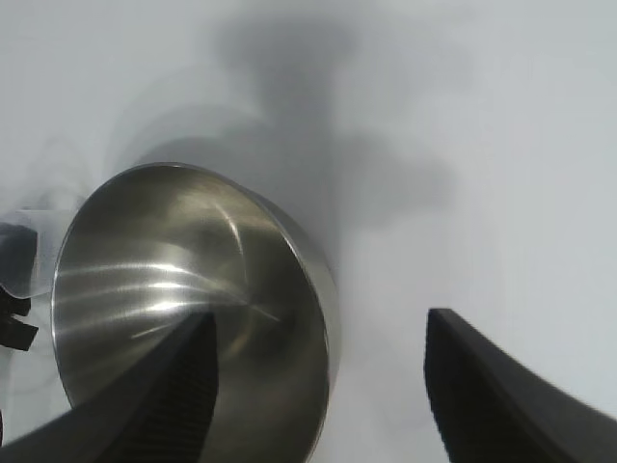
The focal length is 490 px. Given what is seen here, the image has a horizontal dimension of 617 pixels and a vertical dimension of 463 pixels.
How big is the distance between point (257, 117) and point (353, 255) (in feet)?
0.38

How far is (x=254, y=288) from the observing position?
32.8 cm

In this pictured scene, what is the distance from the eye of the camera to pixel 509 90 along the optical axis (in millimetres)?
283

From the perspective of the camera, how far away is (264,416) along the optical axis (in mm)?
305

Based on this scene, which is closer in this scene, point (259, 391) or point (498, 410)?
point (498, 410)

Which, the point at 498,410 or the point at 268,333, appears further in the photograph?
the point at 268,333

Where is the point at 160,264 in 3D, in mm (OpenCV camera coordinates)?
(-100, 29, 328)

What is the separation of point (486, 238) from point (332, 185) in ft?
0.33

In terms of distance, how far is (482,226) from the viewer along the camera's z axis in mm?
287

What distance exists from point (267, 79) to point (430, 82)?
0.357 ft

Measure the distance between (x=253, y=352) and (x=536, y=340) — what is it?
0.17 meters

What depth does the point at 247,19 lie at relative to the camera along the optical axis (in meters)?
0.34

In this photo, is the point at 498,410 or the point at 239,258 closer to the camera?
the point at 498,410

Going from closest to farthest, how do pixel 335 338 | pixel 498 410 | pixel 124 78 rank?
pixel 498 410, pixel 335 338, pixel 124 78

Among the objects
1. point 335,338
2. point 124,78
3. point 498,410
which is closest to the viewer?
point 498,410

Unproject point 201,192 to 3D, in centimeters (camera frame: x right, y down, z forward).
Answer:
(-6.9, -1.8, 31.0)

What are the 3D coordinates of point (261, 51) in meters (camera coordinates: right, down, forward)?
(-0.034, -0.115, 0.338)

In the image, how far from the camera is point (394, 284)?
0.30 m

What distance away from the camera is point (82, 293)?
29.4 centimetres

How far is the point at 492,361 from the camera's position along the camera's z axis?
0.09 meters

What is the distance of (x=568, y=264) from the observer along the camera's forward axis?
0.27 meters

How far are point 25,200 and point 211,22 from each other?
217mm

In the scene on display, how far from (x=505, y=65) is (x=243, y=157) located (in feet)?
0.57
